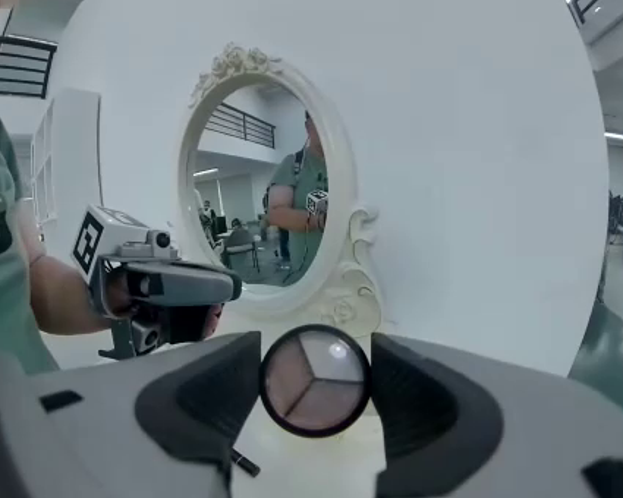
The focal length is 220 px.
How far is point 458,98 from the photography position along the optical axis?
0.32 metres

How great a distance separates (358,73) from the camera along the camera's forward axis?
365 mm

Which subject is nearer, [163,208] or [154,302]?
[154,302]

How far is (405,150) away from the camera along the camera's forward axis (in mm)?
381

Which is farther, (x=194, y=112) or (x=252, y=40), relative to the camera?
(x=194, y=112)

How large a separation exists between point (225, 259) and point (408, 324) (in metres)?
0.54

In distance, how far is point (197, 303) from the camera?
174mm

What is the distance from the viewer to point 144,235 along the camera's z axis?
21.5 cm

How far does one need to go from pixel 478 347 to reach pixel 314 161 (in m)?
0.58

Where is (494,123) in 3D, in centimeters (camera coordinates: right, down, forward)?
(35.7, -23.7, 31.3)

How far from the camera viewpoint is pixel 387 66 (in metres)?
0.34

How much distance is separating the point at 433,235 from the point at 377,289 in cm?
16.1

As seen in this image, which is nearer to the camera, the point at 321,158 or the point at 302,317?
the point at 321,158

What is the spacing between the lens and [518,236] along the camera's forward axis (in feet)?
1.15

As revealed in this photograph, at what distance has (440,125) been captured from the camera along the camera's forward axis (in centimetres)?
34.8

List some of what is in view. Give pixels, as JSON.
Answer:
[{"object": "round eyeshadow compact", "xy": [317, 380]}, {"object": "thin dark pencil", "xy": [242, 462]}]

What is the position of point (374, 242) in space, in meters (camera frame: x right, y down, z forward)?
(0.130, -0.013, 0.444)

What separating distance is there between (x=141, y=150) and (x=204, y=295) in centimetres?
76.8
